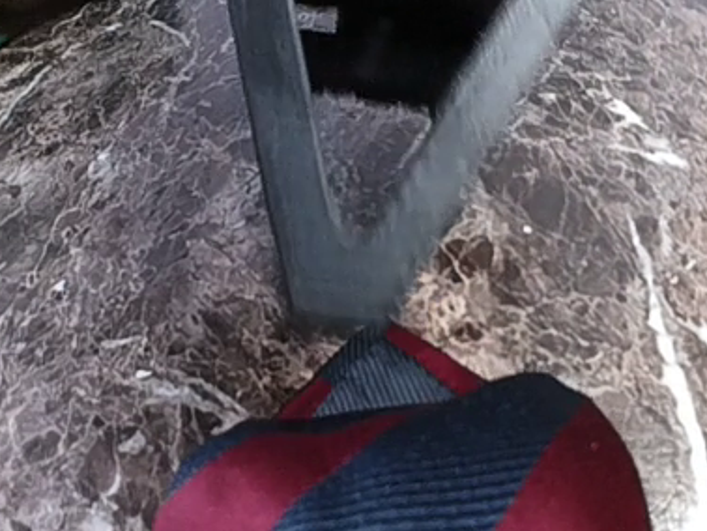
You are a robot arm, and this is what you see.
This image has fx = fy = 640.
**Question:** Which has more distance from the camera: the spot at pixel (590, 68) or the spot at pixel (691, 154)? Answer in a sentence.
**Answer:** Of the pair the spot at pixel (691, 154) and the spot at pixel (590, 68), the one farther out is the spot at pixel (590, 68).

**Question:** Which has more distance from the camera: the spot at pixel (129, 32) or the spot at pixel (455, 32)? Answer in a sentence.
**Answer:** Of the pair the spot at pixel (455, 32) and the spot at pixel (129, 32), the one farther out is the spot at pixel (129, 32).

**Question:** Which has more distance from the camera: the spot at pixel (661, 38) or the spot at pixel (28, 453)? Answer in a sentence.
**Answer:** Of the pair the spot at pixel (28, 453) and the spot at pixel (661, 38), the one farther out is the spot at pixel (661, 38).

